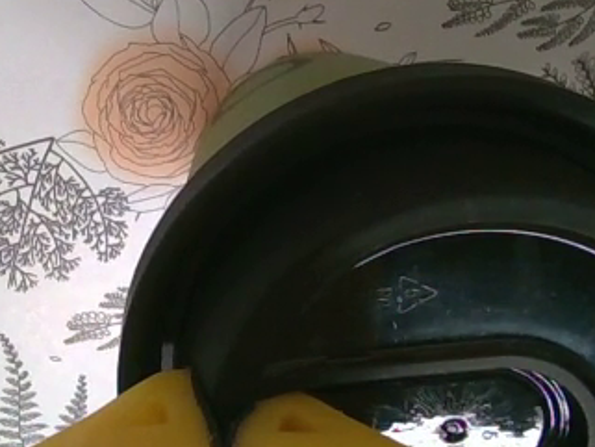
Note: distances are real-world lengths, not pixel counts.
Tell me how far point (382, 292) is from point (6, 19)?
0.446 ft

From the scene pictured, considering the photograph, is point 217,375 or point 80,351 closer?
point 217,375

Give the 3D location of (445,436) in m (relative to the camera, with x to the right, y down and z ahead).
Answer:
(0.020, 0.029, 0.106)

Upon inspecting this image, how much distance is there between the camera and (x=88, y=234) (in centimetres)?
20.4

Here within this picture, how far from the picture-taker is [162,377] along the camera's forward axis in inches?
3.64

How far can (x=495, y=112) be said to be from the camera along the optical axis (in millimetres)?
94

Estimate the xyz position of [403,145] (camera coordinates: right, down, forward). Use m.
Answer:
(0.013, -0.010, 0.090)

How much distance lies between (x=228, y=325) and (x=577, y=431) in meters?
0.052

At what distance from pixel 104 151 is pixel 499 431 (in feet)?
0.424

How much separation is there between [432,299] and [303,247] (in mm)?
18

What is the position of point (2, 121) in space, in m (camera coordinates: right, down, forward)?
(-0.079, -0.027, 0.186)

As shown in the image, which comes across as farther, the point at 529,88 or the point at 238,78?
the point at 238,78

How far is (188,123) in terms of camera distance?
0.645 feet

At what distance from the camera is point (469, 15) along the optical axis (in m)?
0.201

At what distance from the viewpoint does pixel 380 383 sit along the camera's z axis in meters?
0.095

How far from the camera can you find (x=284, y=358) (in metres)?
0.087

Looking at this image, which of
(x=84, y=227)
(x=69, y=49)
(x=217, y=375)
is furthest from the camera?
(x=84, y=227)

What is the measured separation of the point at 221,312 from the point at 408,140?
0.102 ft

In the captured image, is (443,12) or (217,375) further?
(443,12)

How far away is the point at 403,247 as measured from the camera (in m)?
0.085

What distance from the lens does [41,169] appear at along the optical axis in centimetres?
19.3

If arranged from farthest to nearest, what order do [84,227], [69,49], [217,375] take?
[84,227] → [69,49] → [217,375]
